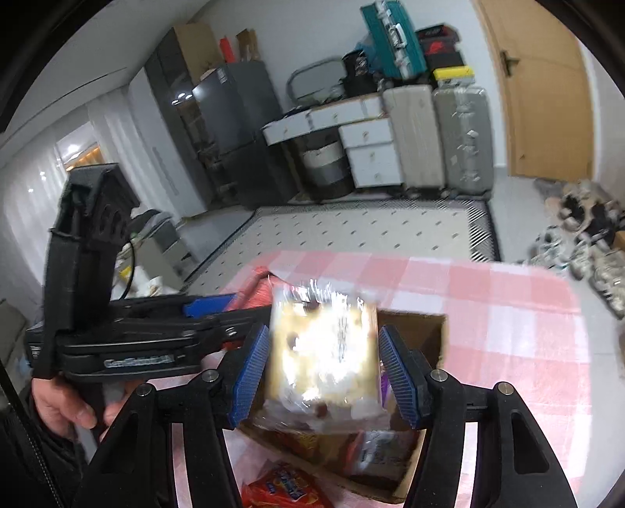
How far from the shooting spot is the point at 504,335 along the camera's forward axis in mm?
255

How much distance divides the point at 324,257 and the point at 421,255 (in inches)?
30.80

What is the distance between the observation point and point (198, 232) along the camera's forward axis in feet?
8.652

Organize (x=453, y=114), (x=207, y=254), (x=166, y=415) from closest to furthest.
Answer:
(x=166, y=415) < (x=453, y=114) < (x=207, y=254)

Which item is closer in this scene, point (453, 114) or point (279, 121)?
point (453, 114)

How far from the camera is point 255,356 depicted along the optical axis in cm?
9.2

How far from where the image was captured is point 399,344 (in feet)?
0.313

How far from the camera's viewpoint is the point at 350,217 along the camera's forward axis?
1671mm

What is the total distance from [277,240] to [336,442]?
1.629 meters

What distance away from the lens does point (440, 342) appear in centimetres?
20.0

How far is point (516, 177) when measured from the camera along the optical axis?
151.1 cm

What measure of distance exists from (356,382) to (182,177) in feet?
11.523

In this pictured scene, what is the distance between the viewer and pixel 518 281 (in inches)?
12.02

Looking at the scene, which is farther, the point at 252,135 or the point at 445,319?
the point at 252,135

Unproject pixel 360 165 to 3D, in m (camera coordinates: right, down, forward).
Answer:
(0.283, -0.813, 1.710)

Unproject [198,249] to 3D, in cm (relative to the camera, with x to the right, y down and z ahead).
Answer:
(-127.8, -22.0, 220.8)

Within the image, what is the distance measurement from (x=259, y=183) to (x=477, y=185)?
1.922 meters

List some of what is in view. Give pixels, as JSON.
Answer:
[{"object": "clear-wrapped pale pastry packet", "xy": [324, 351]}]
